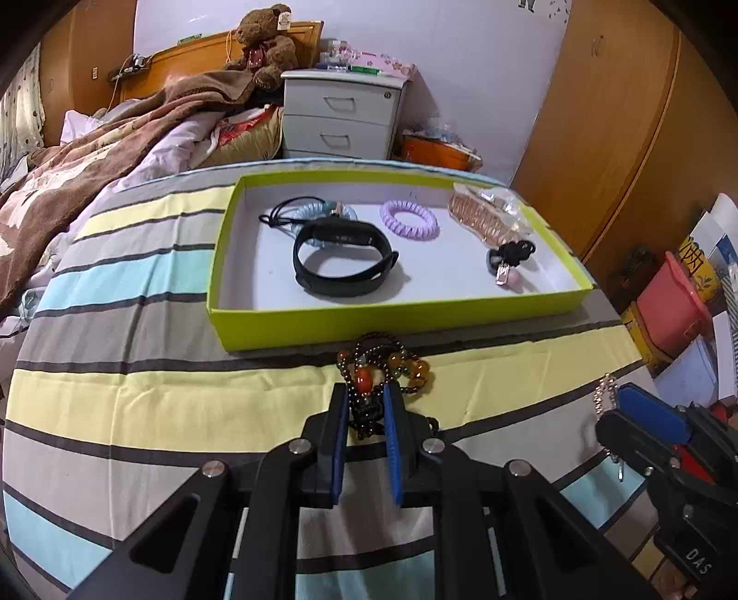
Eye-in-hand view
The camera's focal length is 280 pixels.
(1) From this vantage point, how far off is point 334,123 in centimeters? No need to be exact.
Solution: 78 centimetres
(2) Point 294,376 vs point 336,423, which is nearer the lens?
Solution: Point 336,423
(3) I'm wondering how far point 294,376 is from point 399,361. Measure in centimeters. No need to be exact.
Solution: 5 centimetres
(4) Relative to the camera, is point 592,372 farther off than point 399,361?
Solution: Yes
